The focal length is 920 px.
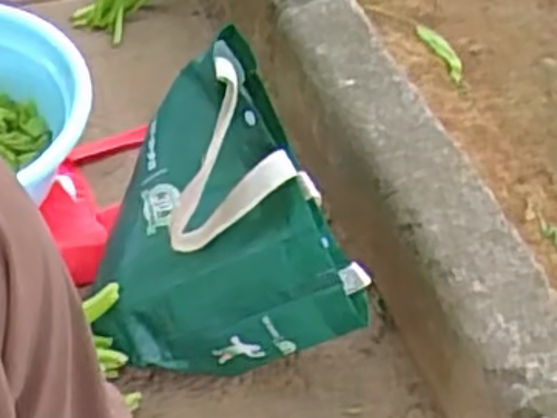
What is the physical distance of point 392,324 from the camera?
866 mm

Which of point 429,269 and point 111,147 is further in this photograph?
point 111,147

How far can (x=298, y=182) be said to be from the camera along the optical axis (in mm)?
707

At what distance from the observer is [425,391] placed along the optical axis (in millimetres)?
817

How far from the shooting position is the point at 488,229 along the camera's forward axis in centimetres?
77.1

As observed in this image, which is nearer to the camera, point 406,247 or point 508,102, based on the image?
point 406,247

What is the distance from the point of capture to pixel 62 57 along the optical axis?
3.006ft

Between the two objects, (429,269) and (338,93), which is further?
(338,93)

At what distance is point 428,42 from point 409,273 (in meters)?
0.46

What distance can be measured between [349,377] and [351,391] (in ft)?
0.05

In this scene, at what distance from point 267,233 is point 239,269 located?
1.48 inches

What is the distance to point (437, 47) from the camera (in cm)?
114.0

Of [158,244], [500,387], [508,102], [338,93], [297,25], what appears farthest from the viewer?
[508,102]

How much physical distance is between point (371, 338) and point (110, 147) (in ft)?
1.16

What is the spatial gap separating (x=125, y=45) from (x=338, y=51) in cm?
31.4

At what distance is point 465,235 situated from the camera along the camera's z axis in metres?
0.77

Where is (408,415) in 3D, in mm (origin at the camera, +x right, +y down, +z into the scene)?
(112, 179, 796)

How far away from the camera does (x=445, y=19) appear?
46.78 inches

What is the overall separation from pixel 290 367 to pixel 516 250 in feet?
0.72

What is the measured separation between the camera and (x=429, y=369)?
0.80m

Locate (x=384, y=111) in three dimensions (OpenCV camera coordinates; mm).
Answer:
(99, -91, 871)

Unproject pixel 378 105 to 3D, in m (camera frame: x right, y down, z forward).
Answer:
(0.095, -0.098, 0.879)

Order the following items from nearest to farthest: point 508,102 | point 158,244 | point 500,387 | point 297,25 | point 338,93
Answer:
point 500,387
point 158,244
point 338,93
point 297,25
point 508,102
